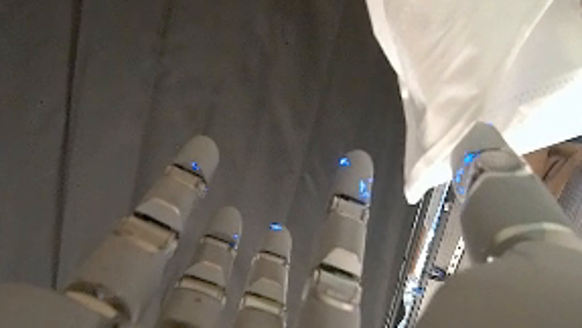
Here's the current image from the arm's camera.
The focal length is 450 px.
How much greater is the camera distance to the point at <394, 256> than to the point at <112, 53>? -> By about 42.2 centimetres.
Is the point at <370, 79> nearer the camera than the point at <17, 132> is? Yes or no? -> no
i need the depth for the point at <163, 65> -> It's about 68.8 centimetres away.
